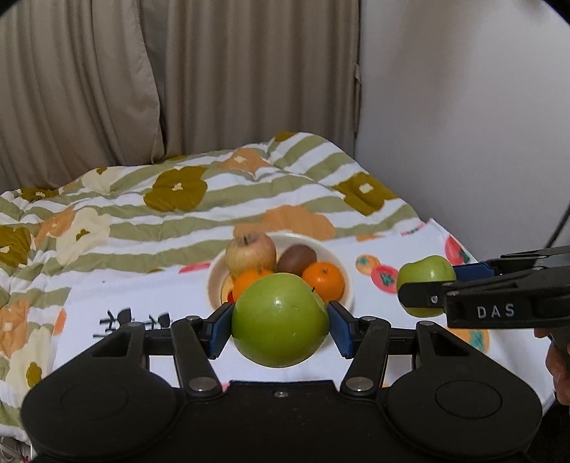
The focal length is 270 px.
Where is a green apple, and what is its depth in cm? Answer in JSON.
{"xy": [280, 320], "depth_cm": 11.9}
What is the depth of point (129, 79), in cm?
81.1
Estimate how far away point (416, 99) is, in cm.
86.3
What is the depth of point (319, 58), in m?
1.102
